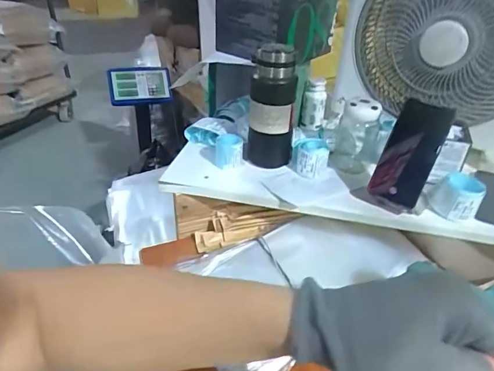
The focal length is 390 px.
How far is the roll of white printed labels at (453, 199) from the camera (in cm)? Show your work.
Edges: (426, 193), (486, 193)
Actual size parallel to the image plane ≈ 9.6 cm
Apparent size = 486 - 426 = 60 px
Distance from the camera = focal length * actual size / apparent size = 390 * 9.6 / 60 = 62.4 cm
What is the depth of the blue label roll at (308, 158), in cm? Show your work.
Edges: (310, 138), (310, 178)
Actual size parallel to the image plane ≈ 7.5 cm
Apparent size = 178 - 138 = 40 px
Distance from the camera = focal length * actual size / apparent size = 390 * 7.5 / 40 = 73.1 cm
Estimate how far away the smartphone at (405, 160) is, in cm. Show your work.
Edges: (432, 105), (388, 201)
Actual size parallel to the image plane ≈ 16.7 cm
Apparent size = sqrt((432 - 388)^2 + (201 - 105)^2) = 106 px
Distance from the camera = focal length * actual size / apparent size = 390 * 16.7 / 106 = 61.4 cm
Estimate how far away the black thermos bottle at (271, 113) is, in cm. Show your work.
Edges: (277, 43), (266, 168)
Actual size parallel to the image plane ≈ 22.5 cm
Apparent size = sqrt((277 - 266)^2 + (168 - 43)^2) = 125 px
Distance from the camera = focal length * actual size / apparent size = 390 * 22.5 / 125 = 70.2 cm
